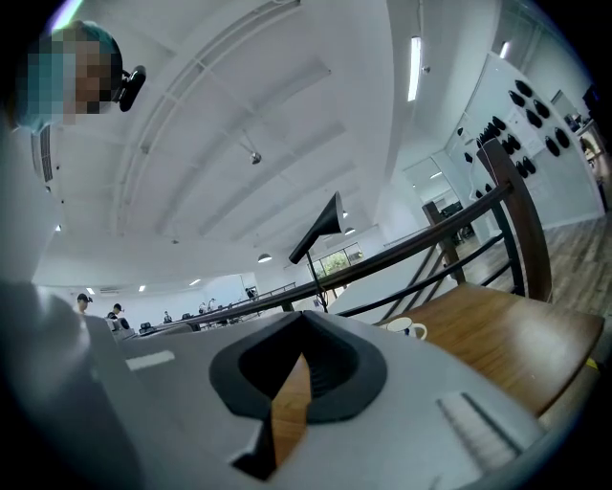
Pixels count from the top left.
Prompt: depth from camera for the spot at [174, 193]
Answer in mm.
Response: 2743 mm

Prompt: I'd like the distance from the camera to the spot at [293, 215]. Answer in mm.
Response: 6273 mm

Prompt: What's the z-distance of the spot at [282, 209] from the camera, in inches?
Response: 216.2 in

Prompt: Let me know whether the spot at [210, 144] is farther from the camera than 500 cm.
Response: No

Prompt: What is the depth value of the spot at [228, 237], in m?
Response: 5.834 m

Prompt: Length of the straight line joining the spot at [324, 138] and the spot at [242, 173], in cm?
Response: 226.1 cm

